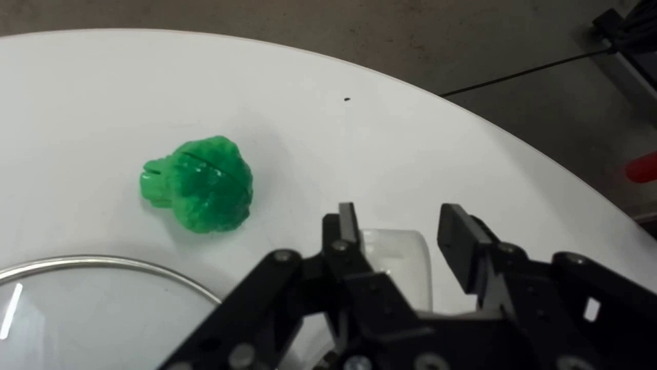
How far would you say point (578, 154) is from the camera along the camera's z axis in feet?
3.420

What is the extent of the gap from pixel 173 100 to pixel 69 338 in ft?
0.508

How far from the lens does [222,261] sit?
0.753 feet

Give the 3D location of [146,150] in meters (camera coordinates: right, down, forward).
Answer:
(-0.119, -0.023, 0.246)

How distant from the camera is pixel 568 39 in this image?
112.1cm

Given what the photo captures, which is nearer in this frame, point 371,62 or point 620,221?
point 620,221

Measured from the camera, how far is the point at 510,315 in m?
0.094

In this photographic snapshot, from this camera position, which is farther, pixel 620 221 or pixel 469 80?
pixel 469 80

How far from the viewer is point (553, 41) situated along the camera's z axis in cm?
111.3

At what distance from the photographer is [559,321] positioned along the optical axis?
0.087m

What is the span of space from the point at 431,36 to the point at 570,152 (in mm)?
504

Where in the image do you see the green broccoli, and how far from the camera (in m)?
(206, 185), 0.188 m

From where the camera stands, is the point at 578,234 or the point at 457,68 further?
the point at 457,68

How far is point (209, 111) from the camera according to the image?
0.842ft

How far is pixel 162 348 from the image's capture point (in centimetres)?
21.0

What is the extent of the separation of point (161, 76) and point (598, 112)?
4.005ft

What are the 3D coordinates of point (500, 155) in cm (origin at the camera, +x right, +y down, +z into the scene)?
(11.8, -2.0, 26.0)

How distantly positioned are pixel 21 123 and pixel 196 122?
0.111 metres
